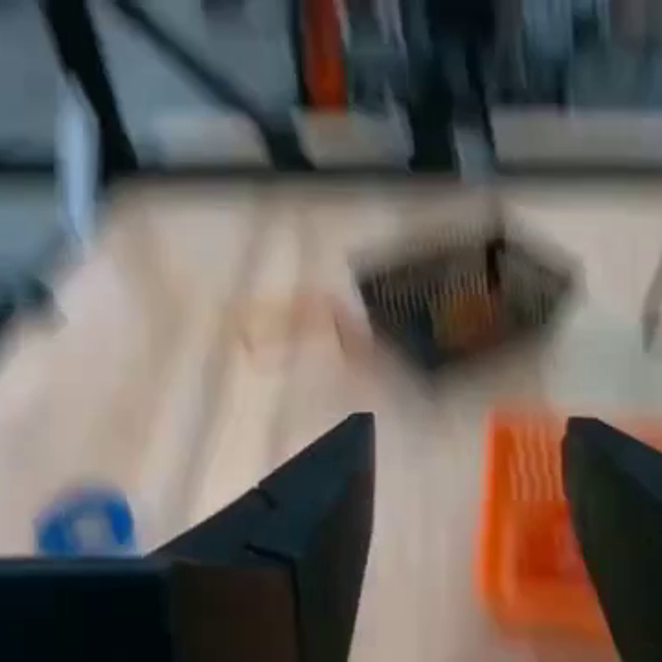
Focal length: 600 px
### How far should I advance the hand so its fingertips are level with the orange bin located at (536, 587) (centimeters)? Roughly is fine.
14

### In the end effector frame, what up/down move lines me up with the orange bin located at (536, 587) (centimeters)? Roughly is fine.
down: 17

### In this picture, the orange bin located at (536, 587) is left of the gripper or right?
right

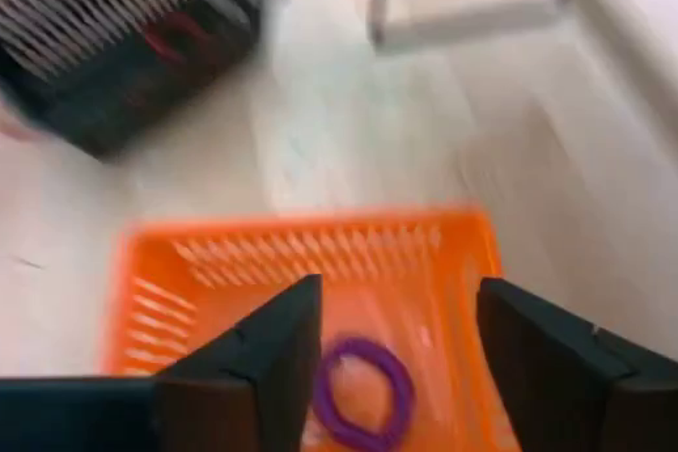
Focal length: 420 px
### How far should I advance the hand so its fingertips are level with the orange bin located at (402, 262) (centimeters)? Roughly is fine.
10

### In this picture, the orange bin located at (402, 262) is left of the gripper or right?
right

